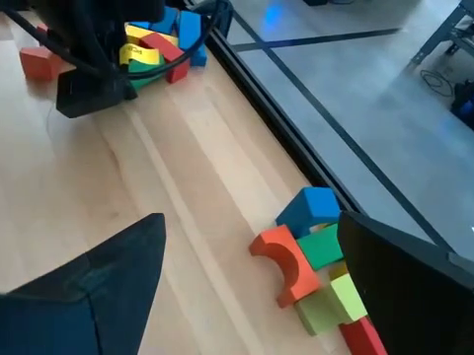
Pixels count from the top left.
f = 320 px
the depth move for the blue block at (x=312, y=210) to reach the red block at (x=152, y=40), relative to the camera, is farther
In this shot, the vertical image direction of the red block at (x=152, y=40) with respect to the blue block at (x=312, y=210) is up.
direction to move the red block at (x=152, y=40) to reach the blue block at (x=312, y=210), left or right: right
